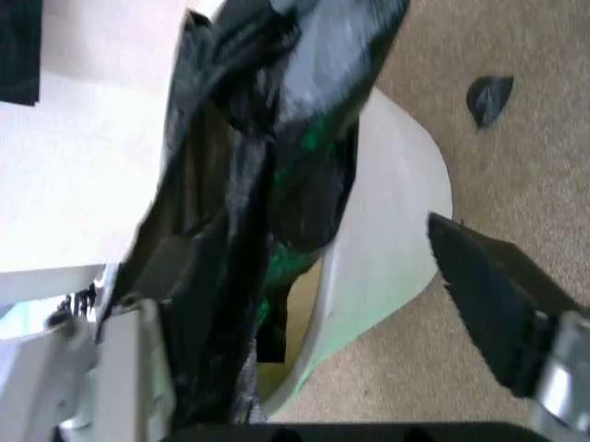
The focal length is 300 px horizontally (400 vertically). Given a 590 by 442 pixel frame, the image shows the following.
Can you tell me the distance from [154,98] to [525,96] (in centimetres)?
56.7

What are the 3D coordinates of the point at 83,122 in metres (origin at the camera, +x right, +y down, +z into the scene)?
(-0.369, -0.133, 0.526)

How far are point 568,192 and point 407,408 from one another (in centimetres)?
26.1

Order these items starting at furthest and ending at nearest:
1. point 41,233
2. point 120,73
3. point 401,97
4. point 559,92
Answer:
point 41,233 → point 120,73 → point 401,97 → point 559,92

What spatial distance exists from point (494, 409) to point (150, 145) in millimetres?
659

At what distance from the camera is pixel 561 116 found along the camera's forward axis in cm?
28.9

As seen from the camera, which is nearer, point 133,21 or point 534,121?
point 534,121

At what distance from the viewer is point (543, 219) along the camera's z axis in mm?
299

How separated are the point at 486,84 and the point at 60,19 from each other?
21.91 inches

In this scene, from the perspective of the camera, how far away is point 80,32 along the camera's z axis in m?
0.437

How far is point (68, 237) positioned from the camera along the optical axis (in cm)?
68.9

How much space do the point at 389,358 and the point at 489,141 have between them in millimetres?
243

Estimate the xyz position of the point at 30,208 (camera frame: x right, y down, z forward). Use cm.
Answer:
(-52.1, -2.1, 59.2)

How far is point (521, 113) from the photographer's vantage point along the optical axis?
311 mm

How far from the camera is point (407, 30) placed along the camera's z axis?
15.80 inches

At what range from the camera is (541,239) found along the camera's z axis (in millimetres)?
301

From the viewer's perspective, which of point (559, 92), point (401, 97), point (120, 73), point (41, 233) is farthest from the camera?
point (41, 233)

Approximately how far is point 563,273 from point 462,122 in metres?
0.154

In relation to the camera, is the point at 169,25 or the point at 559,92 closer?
the point at 559,92

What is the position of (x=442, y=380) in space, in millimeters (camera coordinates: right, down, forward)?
(186, 147, 367)

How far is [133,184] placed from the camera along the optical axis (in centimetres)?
67.3

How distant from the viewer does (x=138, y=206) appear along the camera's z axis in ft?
2.381

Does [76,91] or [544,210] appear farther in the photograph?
[76,91]
